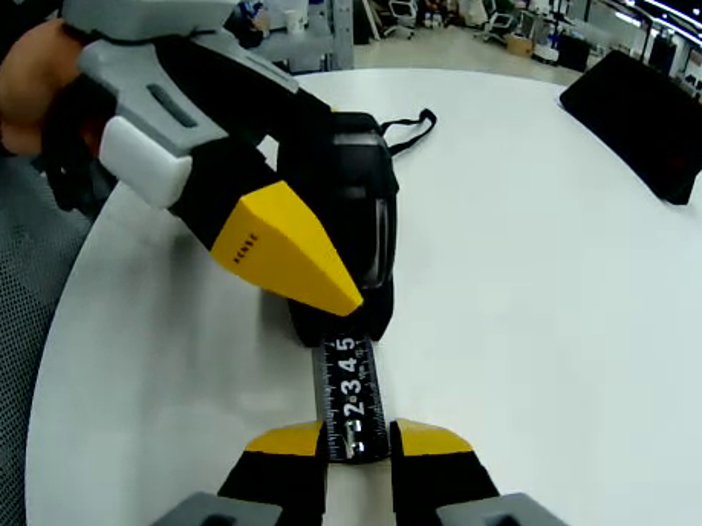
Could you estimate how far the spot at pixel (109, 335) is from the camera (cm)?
about 15.2 cm

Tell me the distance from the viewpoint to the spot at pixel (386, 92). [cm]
about 34.7 cm

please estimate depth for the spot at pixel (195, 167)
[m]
about 0.088 m

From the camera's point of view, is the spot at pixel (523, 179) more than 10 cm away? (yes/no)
yes

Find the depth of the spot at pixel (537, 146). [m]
about 0.271 m

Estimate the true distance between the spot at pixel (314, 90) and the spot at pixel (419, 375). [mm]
about 350 mm

